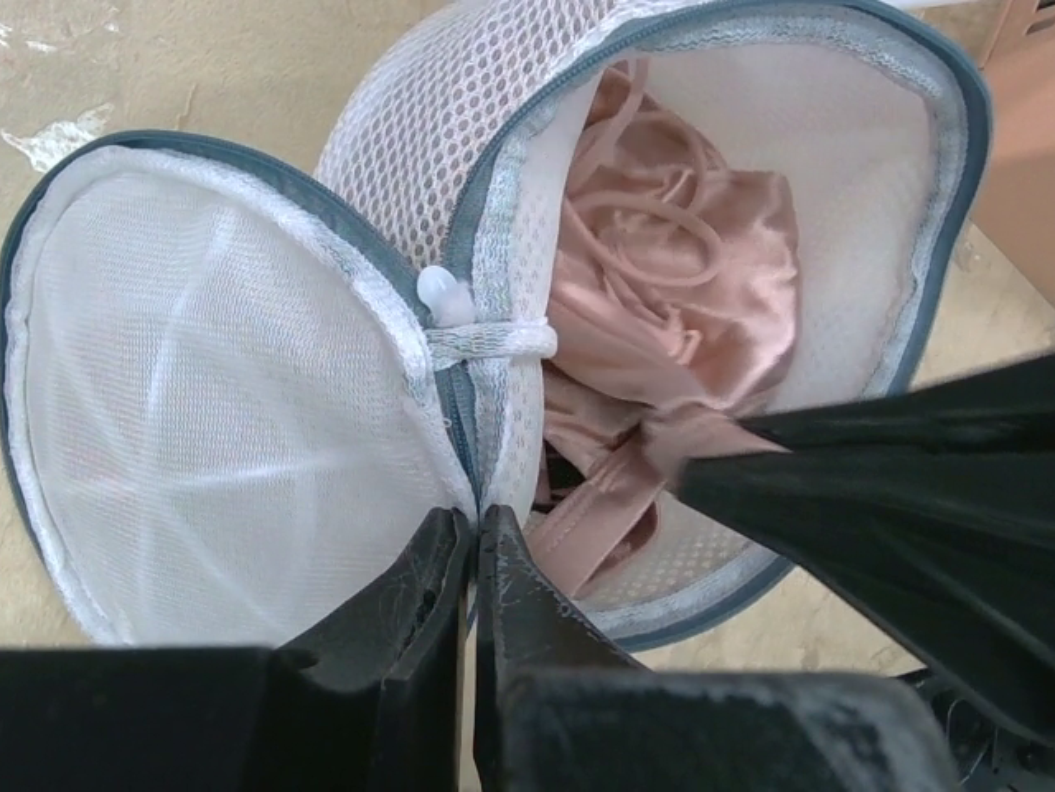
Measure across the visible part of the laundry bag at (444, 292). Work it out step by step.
Real size: about 27.4 cm
Edges: (8, 461), (982, 86)
Size in pixels = sqrt((982 - 8)^2 + (461 - 86)^2) = 1044 px
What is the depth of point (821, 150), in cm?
21.0
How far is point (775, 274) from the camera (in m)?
0.22
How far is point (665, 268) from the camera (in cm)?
21.6
